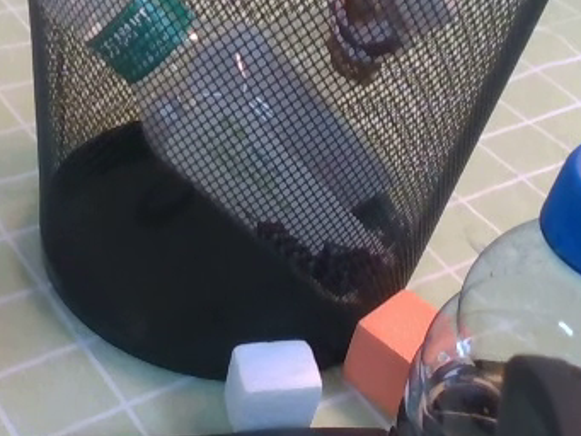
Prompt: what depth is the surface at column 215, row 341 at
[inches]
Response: Somewhere near 17.0 in.

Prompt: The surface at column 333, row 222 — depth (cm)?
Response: I'd estimate 40.4 cm.

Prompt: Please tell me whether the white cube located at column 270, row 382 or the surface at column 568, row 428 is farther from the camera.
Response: The white cube located at column 270, row 382 is farther.

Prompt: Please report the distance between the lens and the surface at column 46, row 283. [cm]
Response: That's 47.1 cm.

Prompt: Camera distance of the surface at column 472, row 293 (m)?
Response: It's roughly 0.279 m from the lens.

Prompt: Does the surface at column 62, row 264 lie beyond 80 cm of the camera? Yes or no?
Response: no

